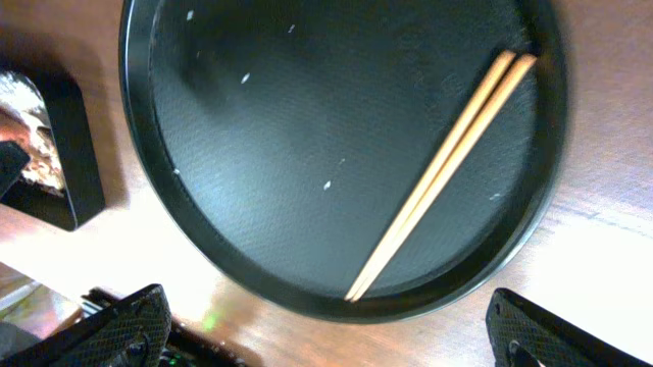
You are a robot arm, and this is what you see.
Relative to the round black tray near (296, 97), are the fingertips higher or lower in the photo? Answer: The fingertips are lower in the photo.
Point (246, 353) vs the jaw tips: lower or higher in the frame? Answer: Point (246, 353) is lower in the frame.
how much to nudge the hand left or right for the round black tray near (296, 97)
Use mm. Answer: Should be 24mm left.
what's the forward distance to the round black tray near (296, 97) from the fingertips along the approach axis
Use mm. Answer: That'd be 206mm.
